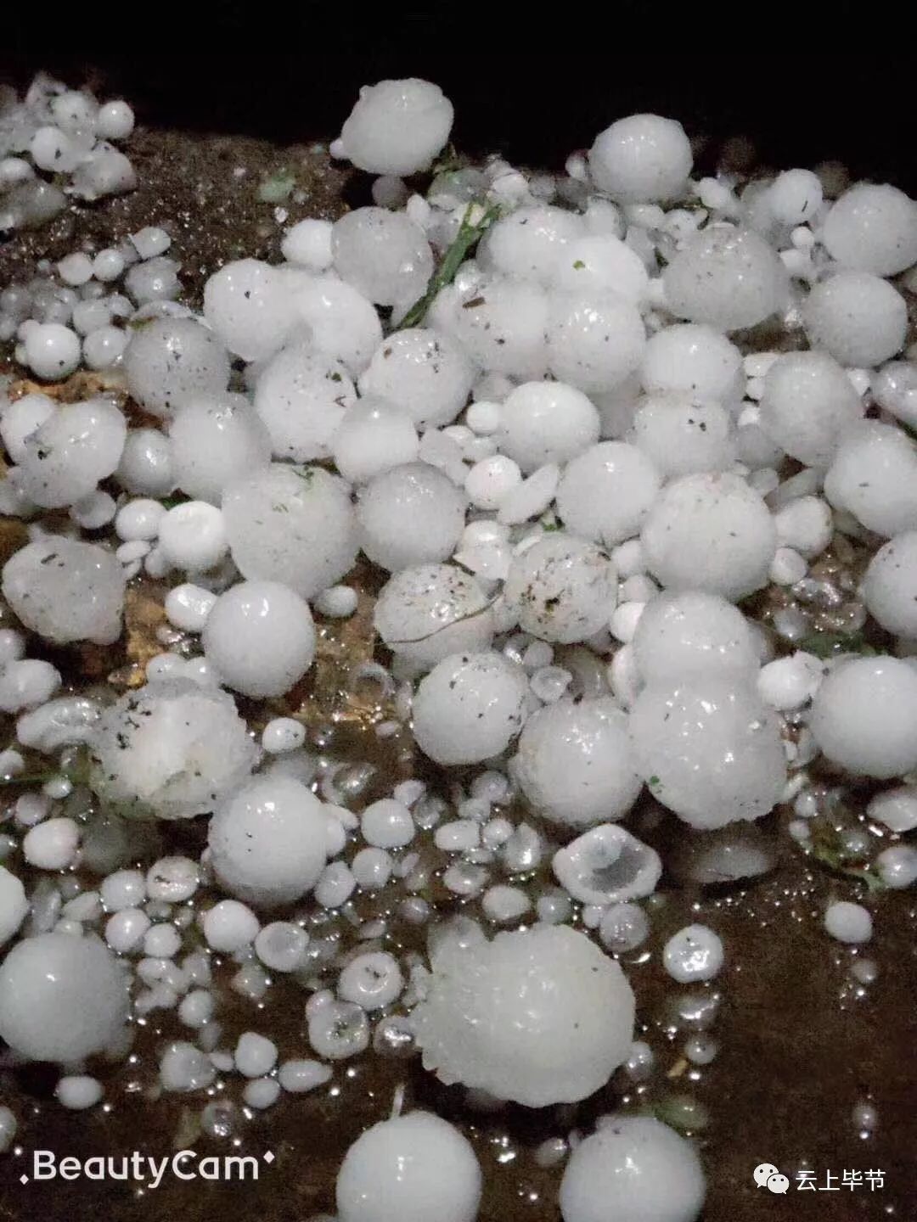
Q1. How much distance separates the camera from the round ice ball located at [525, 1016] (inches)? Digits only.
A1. 14.9

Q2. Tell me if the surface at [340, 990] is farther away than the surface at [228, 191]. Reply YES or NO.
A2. NO

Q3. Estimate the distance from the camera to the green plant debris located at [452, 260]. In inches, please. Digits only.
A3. 19.0

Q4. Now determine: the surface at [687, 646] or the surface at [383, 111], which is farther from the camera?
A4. surface at [383, 111]

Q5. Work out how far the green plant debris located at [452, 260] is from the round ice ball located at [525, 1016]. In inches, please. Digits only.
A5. 8.1

